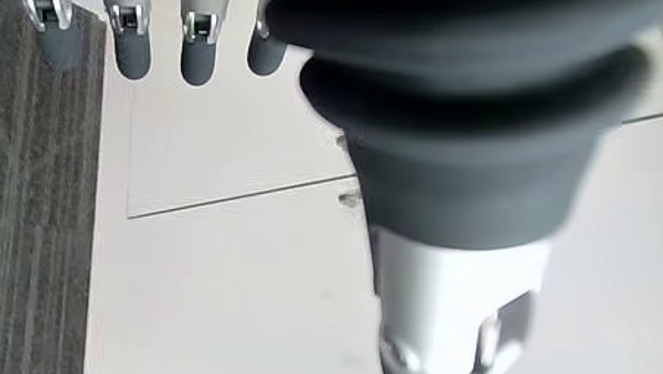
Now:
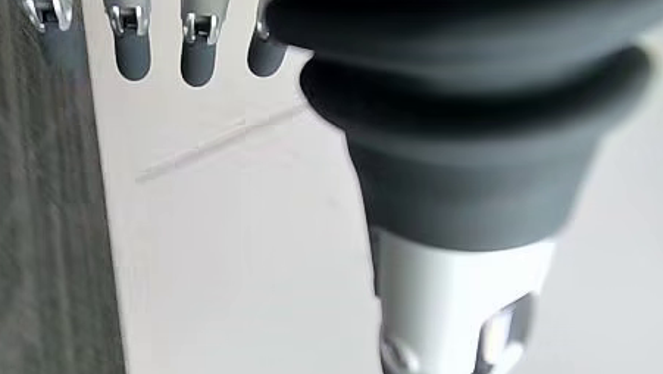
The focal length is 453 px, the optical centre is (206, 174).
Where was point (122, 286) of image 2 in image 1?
[90, 321]
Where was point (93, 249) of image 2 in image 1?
[68, 279]
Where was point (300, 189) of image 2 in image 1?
[282, 265]
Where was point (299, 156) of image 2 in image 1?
[286, 232]
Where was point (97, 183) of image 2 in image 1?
[85, 212]
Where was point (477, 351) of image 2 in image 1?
on the gripper
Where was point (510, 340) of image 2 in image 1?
on the gripper
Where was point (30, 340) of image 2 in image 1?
out of view
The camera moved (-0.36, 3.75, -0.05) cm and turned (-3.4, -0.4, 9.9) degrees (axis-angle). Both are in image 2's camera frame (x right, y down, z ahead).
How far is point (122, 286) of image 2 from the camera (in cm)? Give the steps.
Same point in image 1: (90, 321)
Lens distortion: small
With the camera's turn undone = (90, 321) rotated by (3.4, 0.4, -9.9) degrees = (120, 309)
Parallax in y = 309 − 286 = 23 px
Pixels from centre = 309 − 174 = 135 px
Depth = (focal length × move down − pixels from centre × move ahead) ÷ parallax = (453 × 3.75 − 135 × (-0.05)) ÷ 23 = (1698.75 − (-6.75)) ÷ 23 = 1705.5 ÷ 23 = 74.2 cm
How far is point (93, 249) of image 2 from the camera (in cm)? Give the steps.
Same point in image 1: (68, 279)
Lens distortion: small
With the camera's turn undone = (68, 279) rotated by (3.4, 0.4, -9.9) degrees = (91, 272)
Parallax in y = 272 − 249 = 23 px
Pixels from centre = 272 − 174 = 98 px
Depth = (focal length × move down − pixels from centre × move ahead) ÷ parallax = (453 × 3.75 − 98 × (-0.05)) ÷ 23 = (1698.75 − (-4.9)) ÷ 23 = 1703.65 ÷ 23 = 74.1 cm
